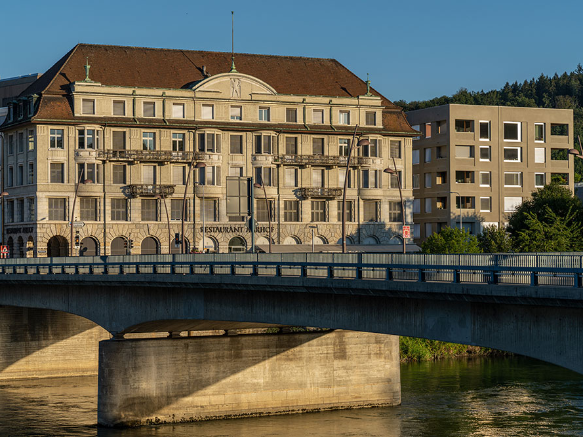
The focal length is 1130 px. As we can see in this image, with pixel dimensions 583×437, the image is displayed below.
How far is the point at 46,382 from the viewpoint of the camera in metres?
68.9

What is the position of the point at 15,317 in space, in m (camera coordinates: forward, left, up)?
(71.20, 17.38, -6.24)

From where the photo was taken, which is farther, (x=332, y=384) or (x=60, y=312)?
(x=60, y=312)

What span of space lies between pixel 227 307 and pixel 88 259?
56.1 feet

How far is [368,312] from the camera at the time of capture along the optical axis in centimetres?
3618

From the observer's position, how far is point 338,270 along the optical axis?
1484 inches

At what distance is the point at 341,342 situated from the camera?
54465 mm

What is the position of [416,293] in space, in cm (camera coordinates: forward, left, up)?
(3254, -357, -216)

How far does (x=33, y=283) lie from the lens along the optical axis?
59.7 metres

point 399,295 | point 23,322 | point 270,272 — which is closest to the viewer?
point 399,295

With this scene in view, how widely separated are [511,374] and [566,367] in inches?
1574

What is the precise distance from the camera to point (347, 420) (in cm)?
5115

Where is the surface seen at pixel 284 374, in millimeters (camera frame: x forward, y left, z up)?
(53062, 338, -7306)

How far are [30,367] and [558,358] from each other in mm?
48931

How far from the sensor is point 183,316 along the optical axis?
47.6m

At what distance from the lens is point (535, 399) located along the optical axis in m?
56.1

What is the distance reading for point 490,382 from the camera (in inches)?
2480

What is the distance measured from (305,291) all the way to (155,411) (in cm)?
1447

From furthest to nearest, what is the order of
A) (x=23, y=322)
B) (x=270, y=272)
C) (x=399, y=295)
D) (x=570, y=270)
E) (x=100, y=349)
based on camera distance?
(x=23, y=322) → (x=100, y=349) → (x=270, y=272) → (x=399, y=295) → (x=570, y=270)

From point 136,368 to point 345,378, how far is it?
34.2 feet

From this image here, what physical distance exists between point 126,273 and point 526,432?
18.8 m

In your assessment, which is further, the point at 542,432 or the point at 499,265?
the point at 542,432

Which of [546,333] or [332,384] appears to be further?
[332,384]
